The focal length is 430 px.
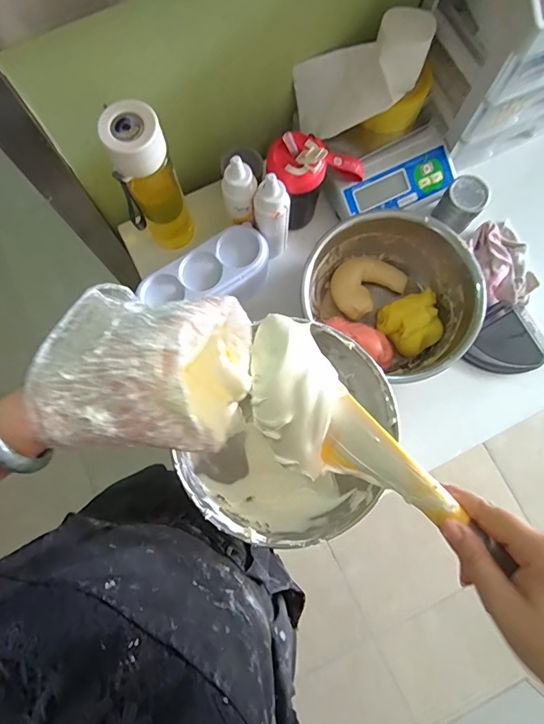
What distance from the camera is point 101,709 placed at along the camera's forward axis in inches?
7.69

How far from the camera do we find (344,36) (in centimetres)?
64.6

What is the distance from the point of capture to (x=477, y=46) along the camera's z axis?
0.624 metres

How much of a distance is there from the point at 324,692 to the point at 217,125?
1.544 m

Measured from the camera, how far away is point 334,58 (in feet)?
2.137

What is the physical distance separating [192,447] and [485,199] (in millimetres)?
623

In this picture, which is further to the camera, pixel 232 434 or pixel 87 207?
pixel 87 207

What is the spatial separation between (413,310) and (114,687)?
23.76 inches

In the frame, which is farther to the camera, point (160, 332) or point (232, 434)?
point (232, 434)

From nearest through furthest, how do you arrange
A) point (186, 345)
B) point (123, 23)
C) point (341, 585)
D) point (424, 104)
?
1. point (186, 345)
2. point (123, 23)
3. point (424, 104)
4. point (341, 585)

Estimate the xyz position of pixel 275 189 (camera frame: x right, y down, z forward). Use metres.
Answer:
(0.005, -0.233, 0.582)

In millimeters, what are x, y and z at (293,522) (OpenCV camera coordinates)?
(27, 202, 542)

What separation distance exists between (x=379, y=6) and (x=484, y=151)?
0.993ft

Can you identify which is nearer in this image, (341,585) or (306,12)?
(306,12)

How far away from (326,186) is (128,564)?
636 mm

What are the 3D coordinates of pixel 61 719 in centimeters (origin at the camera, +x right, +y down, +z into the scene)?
(-9.4, 15.9, 19.0)

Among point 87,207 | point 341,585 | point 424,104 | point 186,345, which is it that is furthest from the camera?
point 87,207

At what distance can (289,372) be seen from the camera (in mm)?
304

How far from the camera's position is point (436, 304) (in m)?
0.693

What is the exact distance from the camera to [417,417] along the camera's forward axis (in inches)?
28.43

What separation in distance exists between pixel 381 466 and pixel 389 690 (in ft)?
4.702

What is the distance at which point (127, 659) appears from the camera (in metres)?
0.208

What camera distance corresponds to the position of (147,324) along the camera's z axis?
318mm
